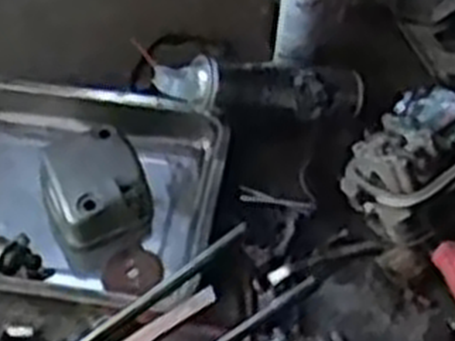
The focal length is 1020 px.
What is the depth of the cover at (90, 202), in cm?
110.2
